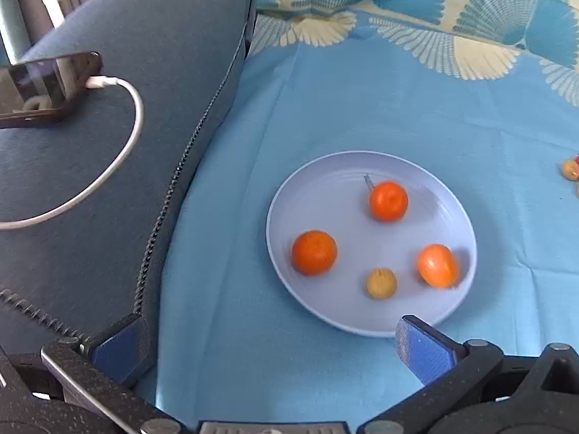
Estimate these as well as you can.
Input: Rotate the picture 90 degrees clockwise: which edge, top or bottom, is the blue cloth near (561,273) now closer to?
Output: bottom
Input: If the picture loses rows of pixels from its top, does the phone near (37,91) outlast the small orange near (312,250)?
Output: no
Input: With image x growing to the right, if the target is the small orange near (312,250) and the gripper is at the phone near (37,91), is the error (target x minus gripper x) positive or negative?
Output: positive
Input: If this photo were rotated 180 degrees, which side of the small orange near (312,250) would the phone near (37,91) be on: right or left?
Output: right
